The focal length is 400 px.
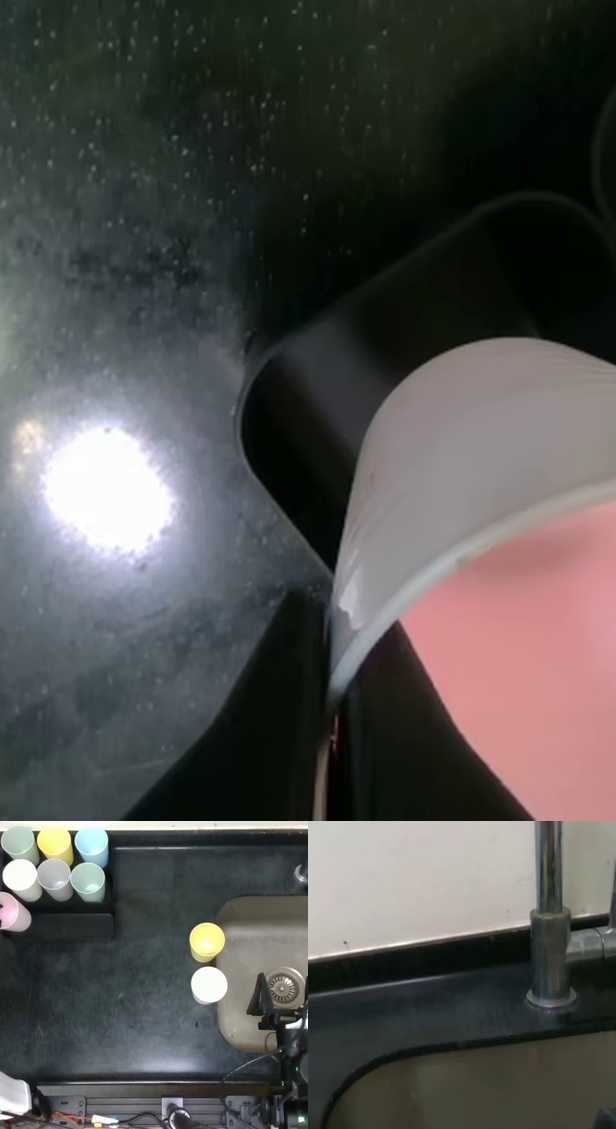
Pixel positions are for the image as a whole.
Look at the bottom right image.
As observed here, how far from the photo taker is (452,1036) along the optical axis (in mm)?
409

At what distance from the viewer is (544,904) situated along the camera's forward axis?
40.6cm

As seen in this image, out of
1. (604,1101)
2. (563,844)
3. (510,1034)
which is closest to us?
(510,1034)

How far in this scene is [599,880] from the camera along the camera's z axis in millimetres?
512

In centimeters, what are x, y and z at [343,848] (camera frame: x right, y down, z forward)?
(-14.0, -15.0, 45.8)

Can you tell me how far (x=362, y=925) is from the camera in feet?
1.640

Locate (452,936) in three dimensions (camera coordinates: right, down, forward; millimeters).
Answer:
(-14, -49, 517)

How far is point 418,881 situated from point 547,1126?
311mm

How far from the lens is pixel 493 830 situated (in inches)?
18.55

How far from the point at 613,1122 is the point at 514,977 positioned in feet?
1.351

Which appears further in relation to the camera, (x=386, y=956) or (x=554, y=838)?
(x=386, y=956)

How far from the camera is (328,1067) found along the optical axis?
0.379m

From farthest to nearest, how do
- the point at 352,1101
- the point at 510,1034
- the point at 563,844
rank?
the point at 563,844 > the point at 510,1034 > the point at 352,1101

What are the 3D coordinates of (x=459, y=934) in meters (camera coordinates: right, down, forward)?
(-0.006, -0.052, 0.518)

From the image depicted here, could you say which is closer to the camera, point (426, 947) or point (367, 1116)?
point (367, 1116)

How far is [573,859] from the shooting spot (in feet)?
1.631

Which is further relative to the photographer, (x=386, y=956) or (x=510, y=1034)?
(x=386, y=956)

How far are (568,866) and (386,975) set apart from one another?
0.846 feet

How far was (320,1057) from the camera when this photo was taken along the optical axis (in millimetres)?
394

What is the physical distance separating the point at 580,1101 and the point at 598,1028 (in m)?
0.085

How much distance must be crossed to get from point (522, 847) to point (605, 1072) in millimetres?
262

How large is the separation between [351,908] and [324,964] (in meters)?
0.083

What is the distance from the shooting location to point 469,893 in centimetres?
49.9
